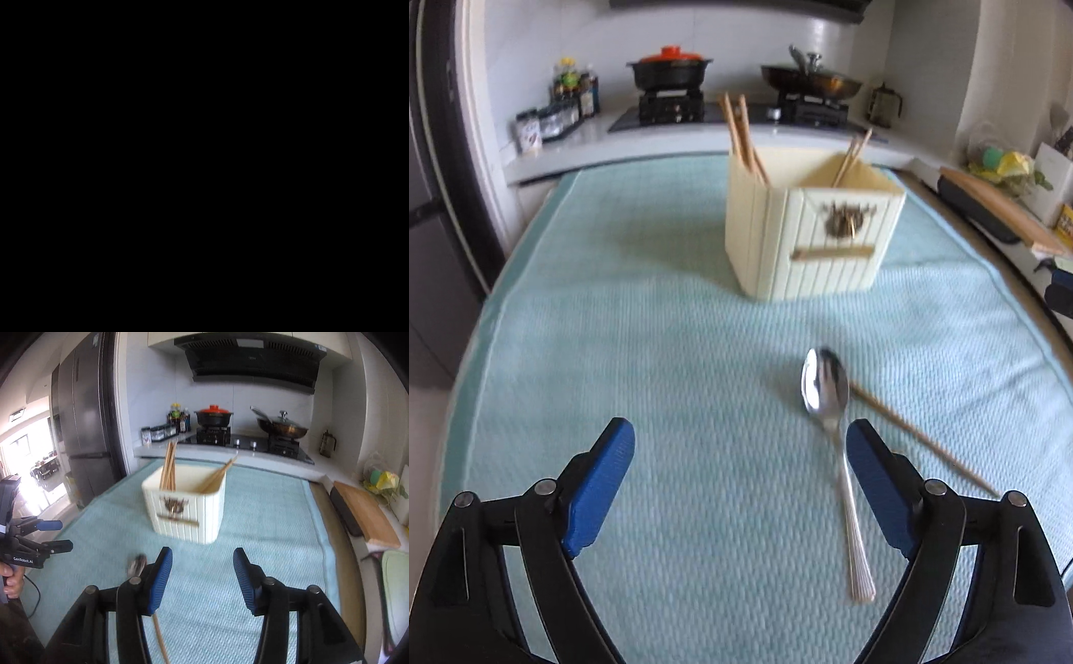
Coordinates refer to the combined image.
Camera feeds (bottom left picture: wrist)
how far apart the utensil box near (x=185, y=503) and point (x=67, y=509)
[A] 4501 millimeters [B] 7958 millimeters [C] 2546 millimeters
[C] 2546 millimeters
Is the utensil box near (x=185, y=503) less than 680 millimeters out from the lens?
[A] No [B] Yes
[B] Yes
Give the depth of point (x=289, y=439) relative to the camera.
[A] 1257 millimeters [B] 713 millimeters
[B] 713 millimeters
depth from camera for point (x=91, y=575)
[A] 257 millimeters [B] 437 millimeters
[A] 257 millimeters
